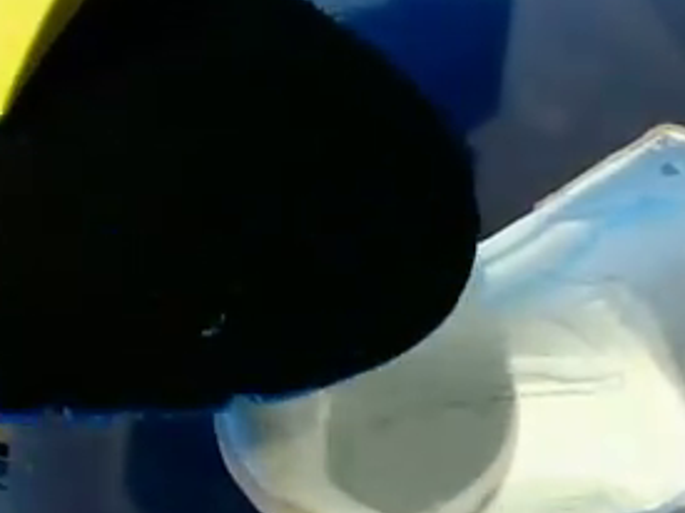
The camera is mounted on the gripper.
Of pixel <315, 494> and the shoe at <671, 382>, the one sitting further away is the shoe at <671, 382>.
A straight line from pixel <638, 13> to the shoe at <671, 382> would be 30.0cm long.
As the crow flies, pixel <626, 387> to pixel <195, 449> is 19.8cm.
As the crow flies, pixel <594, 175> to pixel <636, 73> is 22.0cm.
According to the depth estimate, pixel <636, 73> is 27.5cm from the camera.
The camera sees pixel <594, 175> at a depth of 11.2cm.
